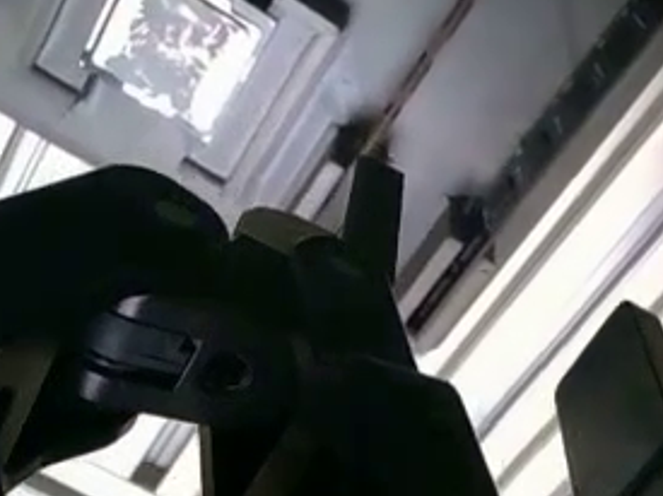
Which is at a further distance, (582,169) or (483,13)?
(582,169)

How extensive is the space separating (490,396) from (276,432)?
0.659 ft

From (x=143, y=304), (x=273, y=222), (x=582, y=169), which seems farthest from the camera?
(x=582, y=169)

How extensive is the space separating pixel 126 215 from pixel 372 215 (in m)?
0.04

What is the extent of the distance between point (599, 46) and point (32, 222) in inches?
6.84

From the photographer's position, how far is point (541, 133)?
24.7 centimetres

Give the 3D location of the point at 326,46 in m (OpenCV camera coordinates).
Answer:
(-0.001, -0.049, 0.239)

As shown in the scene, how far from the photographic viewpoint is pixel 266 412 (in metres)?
0.10

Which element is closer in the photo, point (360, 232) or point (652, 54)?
point (360, 232)

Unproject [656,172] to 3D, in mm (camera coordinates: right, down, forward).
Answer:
(90, -21, 256)

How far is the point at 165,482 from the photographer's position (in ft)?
1.07

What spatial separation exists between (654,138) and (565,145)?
2.7 centimetres

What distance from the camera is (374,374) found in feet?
0.32

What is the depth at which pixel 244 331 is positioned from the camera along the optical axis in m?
0.10

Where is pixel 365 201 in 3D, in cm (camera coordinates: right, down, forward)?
(0.5, -0.6, 13.4)

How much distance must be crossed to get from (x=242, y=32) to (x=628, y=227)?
0.12 meters

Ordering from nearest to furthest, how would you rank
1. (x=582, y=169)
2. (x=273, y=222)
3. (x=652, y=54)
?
(x=273, y=222), (x=652, y=54), (x=582, y=169)

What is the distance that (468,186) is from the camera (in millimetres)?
256

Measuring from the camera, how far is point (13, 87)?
263 millimetres

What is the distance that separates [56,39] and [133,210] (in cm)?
15.5

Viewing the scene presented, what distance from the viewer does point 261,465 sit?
0.10 metres

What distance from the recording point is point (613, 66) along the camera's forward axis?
0.24 meters

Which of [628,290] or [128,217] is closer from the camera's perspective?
[128,217]
